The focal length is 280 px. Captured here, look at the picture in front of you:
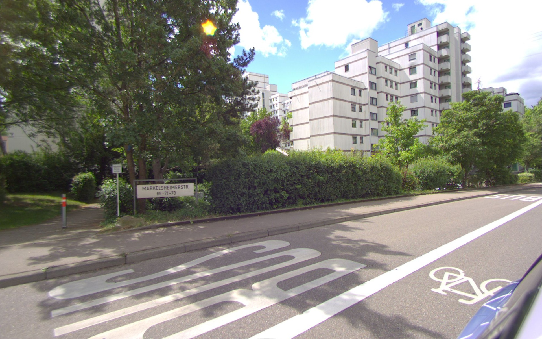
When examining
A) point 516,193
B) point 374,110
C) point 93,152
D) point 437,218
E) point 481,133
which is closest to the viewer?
point 437,218

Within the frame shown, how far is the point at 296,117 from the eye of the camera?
54.5m

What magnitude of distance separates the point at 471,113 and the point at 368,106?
31248 mm

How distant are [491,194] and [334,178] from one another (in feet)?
41.7

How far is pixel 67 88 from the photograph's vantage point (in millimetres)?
7532

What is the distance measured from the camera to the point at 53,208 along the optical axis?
52.4 ft

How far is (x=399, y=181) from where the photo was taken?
15269mm

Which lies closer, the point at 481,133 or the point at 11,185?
the point at 11,185

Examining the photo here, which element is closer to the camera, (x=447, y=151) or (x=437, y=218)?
(x=437, y=218)

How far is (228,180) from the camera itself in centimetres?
822

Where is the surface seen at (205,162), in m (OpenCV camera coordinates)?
(-2.53, -0.13, 11.36)

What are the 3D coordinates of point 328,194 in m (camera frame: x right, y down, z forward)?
(2.46, 1.10, 11.33)

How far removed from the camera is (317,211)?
30.7ft

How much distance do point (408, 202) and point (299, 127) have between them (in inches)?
1676

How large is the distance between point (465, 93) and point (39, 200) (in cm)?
3146

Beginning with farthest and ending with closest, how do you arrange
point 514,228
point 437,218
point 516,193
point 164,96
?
point 516,193
point 437,218
point 514,228
point 164,96

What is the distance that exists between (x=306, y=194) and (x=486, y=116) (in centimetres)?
1916

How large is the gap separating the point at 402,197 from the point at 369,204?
4.14 metres

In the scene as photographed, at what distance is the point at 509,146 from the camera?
74.1ft

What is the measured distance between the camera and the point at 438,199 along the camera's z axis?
42.7 feet

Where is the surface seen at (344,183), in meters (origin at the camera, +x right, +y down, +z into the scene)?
(3.26, 0.69, 11.90)

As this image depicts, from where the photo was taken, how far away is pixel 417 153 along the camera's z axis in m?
23.1

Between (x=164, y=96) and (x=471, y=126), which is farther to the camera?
(x=471, y=126)
